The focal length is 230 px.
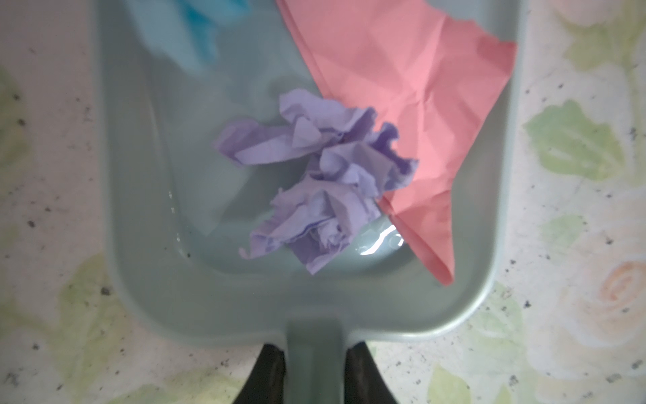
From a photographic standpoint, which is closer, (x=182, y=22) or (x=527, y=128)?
(x=182, y=22)

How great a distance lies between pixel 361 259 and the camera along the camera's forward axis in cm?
9.4

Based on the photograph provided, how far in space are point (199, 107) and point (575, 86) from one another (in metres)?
0.149

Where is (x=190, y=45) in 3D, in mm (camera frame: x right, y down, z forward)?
(-41, -46, 75)

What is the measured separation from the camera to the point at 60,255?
8.5cm

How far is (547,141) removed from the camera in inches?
3.78

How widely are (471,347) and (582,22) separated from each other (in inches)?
5.41

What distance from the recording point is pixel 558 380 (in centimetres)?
11.9

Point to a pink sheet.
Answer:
(402, 88)

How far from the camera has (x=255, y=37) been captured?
0.245 ft

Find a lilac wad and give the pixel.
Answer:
(325, 182)

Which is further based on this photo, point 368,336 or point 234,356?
point 234,356

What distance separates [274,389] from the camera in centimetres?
6.7

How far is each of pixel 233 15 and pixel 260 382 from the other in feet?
0.352

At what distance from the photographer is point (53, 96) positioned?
0.077 m

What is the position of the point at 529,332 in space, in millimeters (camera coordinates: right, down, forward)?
(106, 64, 112)

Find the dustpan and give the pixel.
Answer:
(140,175)

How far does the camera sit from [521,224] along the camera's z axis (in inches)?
4.00

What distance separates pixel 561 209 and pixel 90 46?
195mm
